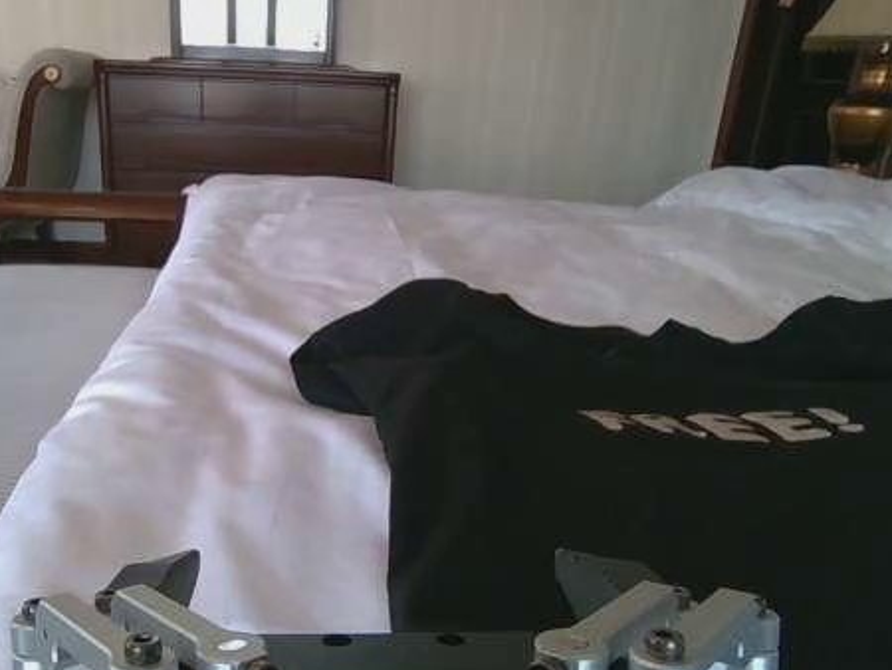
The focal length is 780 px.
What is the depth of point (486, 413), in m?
0.47
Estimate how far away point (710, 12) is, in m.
3.42
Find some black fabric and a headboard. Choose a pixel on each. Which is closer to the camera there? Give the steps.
Black fabric: pixel (789, 464), depth ≈ 46.4 cm
Headboard: pixel (181, 123), depth ≈ 300.0 cm
Depths: 46.4 < 300.0
Answer: black fabric
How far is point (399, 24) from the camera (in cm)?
336.8
